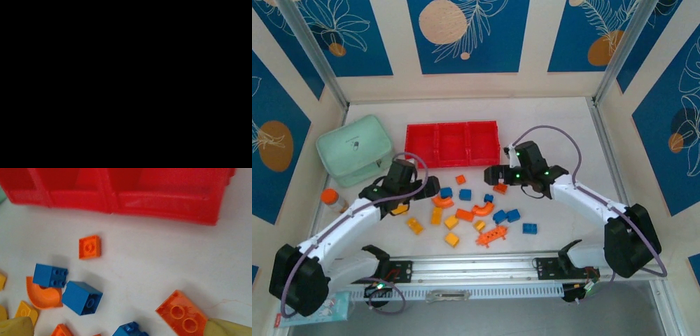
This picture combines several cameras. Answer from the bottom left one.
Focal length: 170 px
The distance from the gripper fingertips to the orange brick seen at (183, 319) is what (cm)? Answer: 9.9 centimetres.
